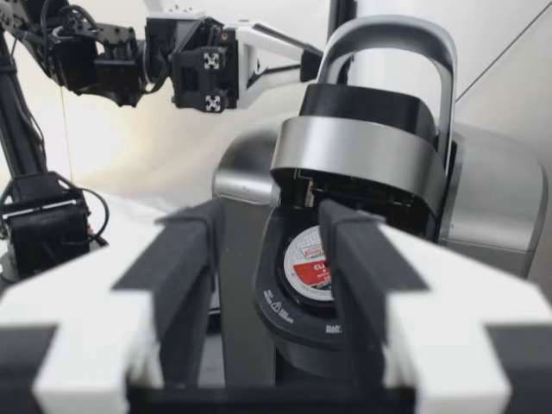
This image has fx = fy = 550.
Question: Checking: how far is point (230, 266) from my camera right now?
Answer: Approximately 0.444 m.

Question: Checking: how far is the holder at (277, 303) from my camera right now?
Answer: Approximately 0.331 m.

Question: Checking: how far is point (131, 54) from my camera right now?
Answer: Approximately 0.497 m.

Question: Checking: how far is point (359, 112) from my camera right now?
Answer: Approximately 0.322 m.

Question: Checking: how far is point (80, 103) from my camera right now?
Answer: Approximately 0.880 m.

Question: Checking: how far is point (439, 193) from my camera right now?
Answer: Approximately 0.348 m.

